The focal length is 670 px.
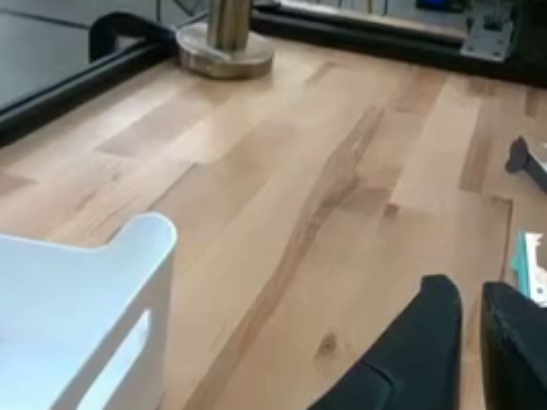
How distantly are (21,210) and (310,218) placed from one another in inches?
7.09

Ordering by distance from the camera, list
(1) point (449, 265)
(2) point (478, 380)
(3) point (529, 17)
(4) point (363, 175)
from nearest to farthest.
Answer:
(2) point (478, 380) → (1) point (449, 265) → (4) point (363, 175) → (3) point (529, 17)

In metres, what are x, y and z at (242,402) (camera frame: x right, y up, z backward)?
(-0.013, -0.095, -0.331)

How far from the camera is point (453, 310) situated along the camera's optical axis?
0.298ft

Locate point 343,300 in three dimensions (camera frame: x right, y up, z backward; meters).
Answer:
(0.041, -0.056, -0.389)

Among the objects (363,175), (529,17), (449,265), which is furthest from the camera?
(529,17)

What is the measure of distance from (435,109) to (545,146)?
0.112m

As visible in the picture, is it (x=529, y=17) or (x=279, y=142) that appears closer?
(x=279, y=142)

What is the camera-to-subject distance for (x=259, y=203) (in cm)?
46.6

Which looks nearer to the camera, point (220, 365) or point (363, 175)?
point (220, 365)

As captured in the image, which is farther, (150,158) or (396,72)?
(396,72)

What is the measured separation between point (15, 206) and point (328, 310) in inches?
8.47

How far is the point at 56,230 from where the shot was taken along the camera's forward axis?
1.440ft

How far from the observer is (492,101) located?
629 millimetres

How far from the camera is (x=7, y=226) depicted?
44.0 centimetres

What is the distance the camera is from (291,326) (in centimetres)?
37.1

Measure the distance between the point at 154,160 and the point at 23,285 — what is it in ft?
0.578

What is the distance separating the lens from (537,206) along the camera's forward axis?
18.56 inches

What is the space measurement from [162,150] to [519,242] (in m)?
0.270

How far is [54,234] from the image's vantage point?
43.5cm

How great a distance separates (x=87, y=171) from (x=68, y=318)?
6.68 inches

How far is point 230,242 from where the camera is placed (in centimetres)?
43.1

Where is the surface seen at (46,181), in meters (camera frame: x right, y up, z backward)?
(-0.148, 0.016, -0.482)
